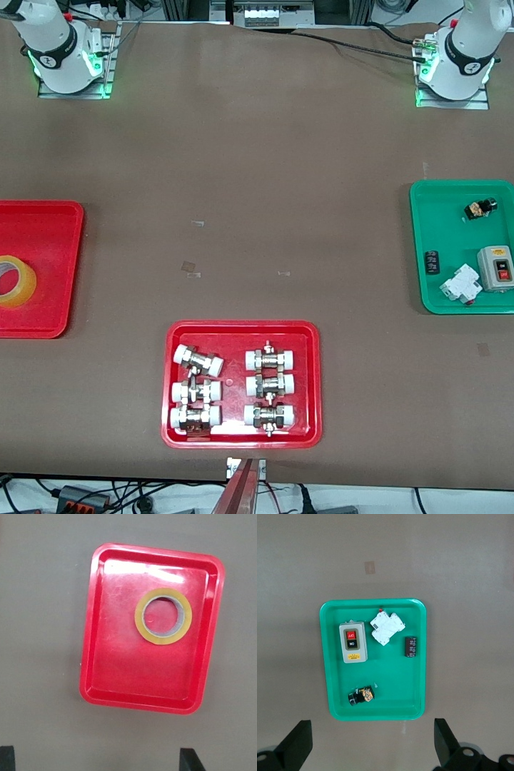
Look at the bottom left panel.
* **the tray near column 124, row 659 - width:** 0.265 m
